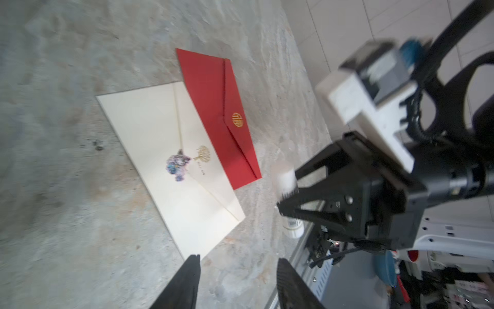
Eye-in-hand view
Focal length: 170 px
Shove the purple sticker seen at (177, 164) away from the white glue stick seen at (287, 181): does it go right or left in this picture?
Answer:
left
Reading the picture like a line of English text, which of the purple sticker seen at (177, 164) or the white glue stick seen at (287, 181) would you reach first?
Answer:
the purple sticker
